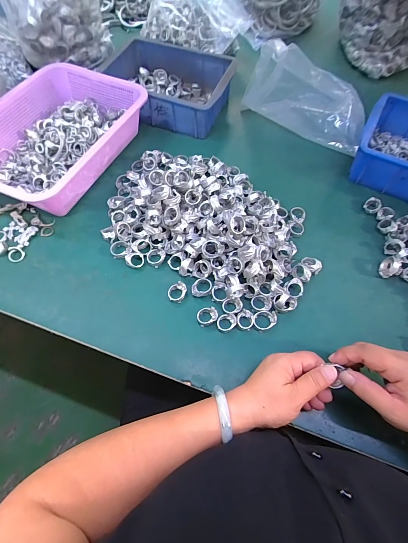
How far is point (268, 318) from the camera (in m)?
0.379
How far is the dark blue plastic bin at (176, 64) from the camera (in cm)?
58.7
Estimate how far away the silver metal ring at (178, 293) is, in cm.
40.4
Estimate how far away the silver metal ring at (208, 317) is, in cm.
38.5
